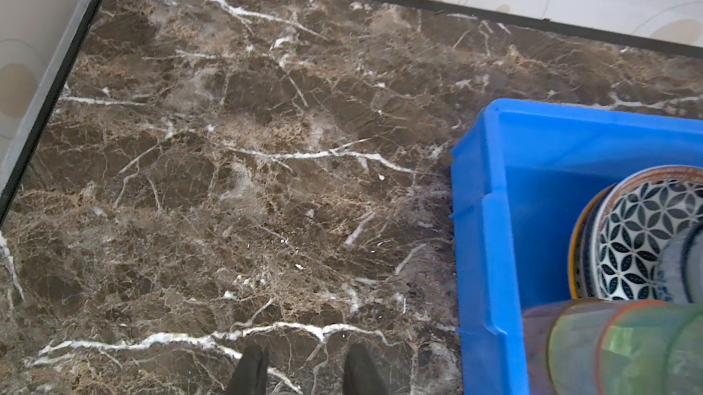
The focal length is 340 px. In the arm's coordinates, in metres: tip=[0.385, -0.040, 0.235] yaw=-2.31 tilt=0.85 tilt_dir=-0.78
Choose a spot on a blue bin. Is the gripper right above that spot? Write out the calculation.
Blue bin: at (540, 156)
Where the gripper would land: (290, 335)
Offset right in the picture ≈ 0.243 m
Offset up in the picture ≈ 0.149 m
Picture right, in the arm's axes = (cos(yaw), sin(yaw)) = (cos(-2.31), sin(-2.31)) = (-0.674, -0.739)
Picture up, in the arm's axes = (-sin(yaw), cos(yaw)) = (0.739, -0.674)
Move = offset right × picture right + offset up × picture up = 0.243 × (-0.674, -0.739) + 0.149 × (0.739, -0.674) = (-0.054, -0.280) m
Target = tip + move = (0.385, -0.040) + (-0.054, -0.280) = (0.331, -0.320) m
Length of the move = √((-0.054)² + (-0.280)²) = 0.285 m
Lined up (within 0.02 m)? 0.285 ≥ 0.02, so no
